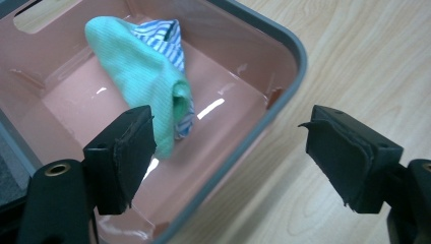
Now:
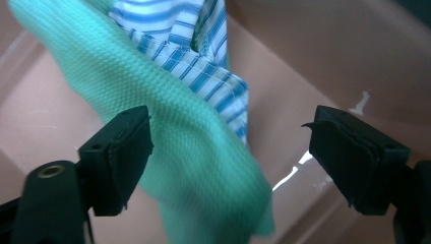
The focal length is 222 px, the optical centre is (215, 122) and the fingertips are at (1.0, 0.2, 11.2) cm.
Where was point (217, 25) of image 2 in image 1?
[176, 38]
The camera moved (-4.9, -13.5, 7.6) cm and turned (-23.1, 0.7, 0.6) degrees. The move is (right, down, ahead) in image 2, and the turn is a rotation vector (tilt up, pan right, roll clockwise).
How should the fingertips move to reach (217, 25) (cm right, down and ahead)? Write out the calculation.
Same point in image 1: (176, 38)
Lens distortion: small
Corrected for the turn = (176, 38) rotated by (23.1, -0.7, -0.6) degrees = (159, -91)
Disparity in y = -91 - 25 = -116 px
Pixels from centre = -91 - 122 = -213 px
Depth = (focal length * move down - pixels from centre * move ahead) / disparity = (222 * (-13.5) - (-213) * 7.6) / (-116) = (-2997 - (-1618.8)) / (-116) = -1378.2 / (-116) = 11.9 cm
Right of the camera = (x - centre x) * depth / focal length = (217 - 215) * 11.9 / 222 = 0.1 cm
Down from the camera = (y - centre y) * depth / focal length = (25 - 122) * 11.9 / 222 = -5.2 cm
Offset = (right, down, depth) - fingertips = (0.1, -5.2, 11.9) - (1.0, 0.2, 11.2) = (-0.9, -5.4, 0.7) cm
Would the fingertips close on that exact spot? no
